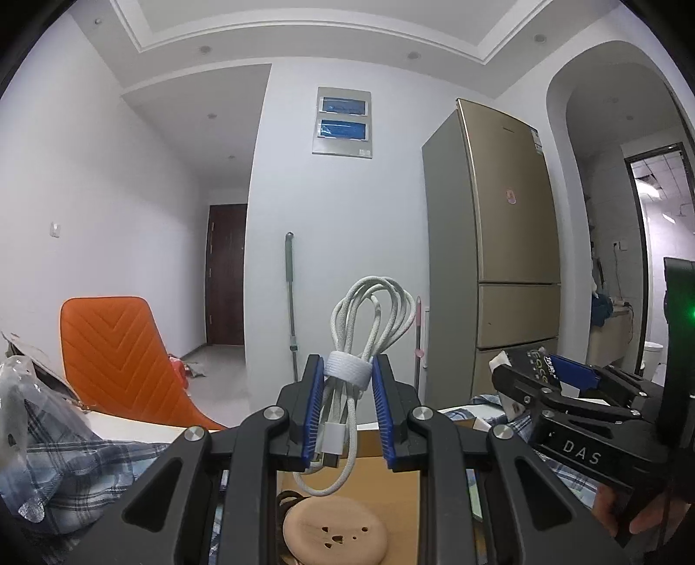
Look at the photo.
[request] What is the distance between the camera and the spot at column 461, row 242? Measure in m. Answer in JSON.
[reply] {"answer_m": 1.02}
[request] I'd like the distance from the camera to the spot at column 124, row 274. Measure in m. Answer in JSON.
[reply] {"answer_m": 1.66}
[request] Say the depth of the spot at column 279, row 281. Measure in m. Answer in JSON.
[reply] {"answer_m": 1.27}
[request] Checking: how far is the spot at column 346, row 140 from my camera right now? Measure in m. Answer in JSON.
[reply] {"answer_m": 1.30}
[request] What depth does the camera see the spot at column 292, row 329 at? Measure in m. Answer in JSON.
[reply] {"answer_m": 1.26}
